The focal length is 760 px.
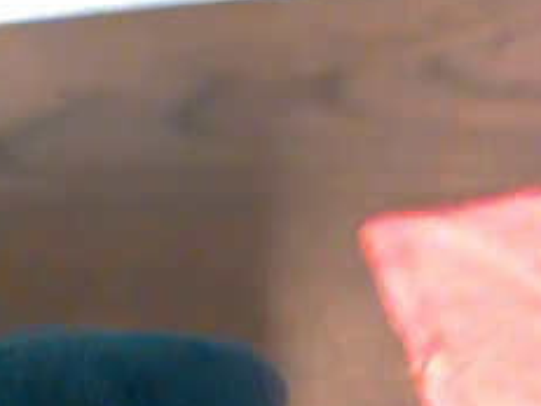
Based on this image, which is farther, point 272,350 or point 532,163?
point 532,163

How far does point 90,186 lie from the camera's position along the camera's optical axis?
0.492 meters

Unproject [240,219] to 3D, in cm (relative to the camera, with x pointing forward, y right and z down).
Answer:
(49.1, -2.1, 1.1)

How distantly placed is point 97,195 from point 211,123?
91mm

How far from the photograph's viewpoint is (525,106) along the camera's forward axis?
0.525m

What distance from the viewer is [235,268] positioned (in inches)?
18.92

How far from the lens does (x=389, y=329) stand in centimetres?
47.5

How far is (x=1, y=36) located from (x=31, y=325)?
21.1 centimetres

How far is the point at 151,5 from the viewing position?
21.10 inches

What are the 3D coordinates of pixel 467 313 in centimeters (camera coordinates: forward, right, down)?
(47.4, 11.3, 6.5)

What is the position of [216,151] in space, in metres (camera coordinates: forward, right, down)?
(0.504, -0.037, -0.034)

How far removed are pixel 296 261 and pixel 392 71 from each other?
0.146m

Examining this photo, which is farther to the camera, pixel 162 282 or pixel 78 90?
pixel 78 90

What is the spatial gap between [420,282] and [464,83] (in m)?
0.140

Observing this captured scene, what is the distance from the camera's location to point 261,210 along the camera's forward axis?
0.494 meters

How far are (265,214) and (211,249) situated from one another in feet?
0.135

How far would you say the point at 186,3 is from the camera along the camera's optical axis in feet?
1.765

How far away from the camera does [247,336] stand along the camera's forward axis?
1.536 ft

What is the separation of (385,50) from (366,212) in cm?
11.5

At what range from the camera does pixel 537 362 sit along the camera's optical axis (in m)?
0.465
